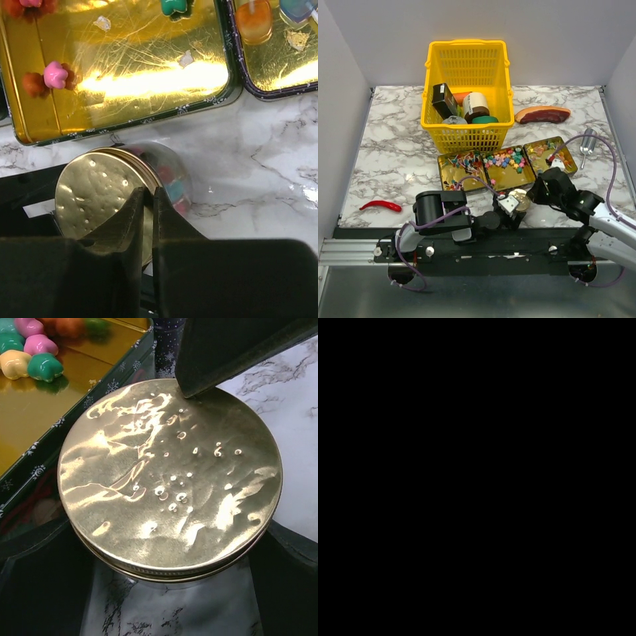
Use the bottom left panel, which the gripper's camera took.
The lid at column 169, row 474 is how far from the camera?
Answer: The depth is 3.6 inches.
